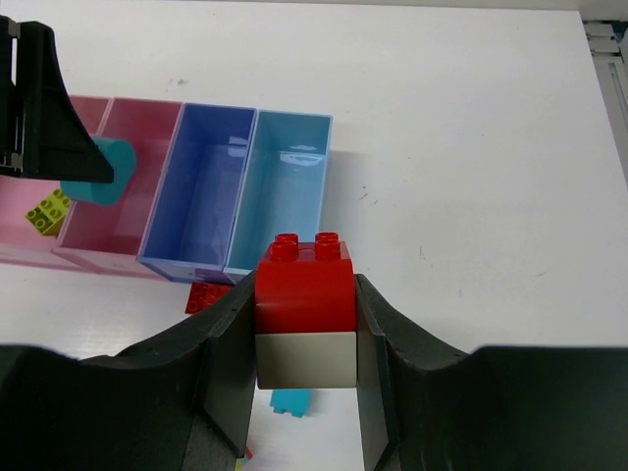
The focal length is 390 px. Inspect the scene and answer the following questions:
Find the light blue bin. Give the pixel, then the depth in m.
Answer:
[289,185], 0.422 m

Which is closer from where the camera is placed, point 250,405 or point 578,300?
point 250,405

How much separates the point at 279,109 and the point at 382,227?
192 millimetres

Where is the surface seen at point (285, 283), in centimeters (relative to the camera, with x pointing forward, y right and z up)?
(12.0, -1.2, -1.6)

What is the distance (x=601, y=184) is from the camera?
422 millimetres

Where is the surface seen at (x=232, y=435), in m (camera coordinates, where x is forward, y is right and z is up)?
(0.094, -0.022, -0.050)

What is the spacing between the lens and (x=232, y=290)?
12.2 centimetres

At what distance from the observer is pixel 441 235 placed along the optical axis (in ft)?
1.32

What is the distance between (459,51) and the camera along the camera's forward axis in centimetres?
49.3

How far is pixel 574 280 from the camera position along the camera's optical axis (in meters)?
0.38

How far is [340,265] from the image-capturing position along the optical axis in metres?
0.13

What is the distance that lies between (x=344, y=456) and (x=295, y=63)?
1.450 ft

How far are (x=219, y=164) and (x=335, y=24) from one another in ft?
0.84

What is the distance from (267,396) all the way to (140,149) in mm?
302

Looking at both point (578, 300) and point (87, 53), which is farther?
point (87, 53)

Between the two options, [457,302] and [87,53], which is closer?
[457,302]

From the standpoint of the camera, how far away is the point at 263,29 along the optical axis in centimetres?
50.9

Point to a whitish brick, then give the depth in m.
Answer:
[304,360], 0.119 m

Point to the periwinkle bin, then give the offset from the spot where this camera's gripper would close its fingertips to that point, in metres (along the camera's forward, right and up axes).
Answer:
[200,177], offset (0.274, -0.129, 0.080)

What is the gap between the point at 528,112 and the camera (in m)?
0.46

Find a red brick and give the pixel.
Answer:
(304, 285)
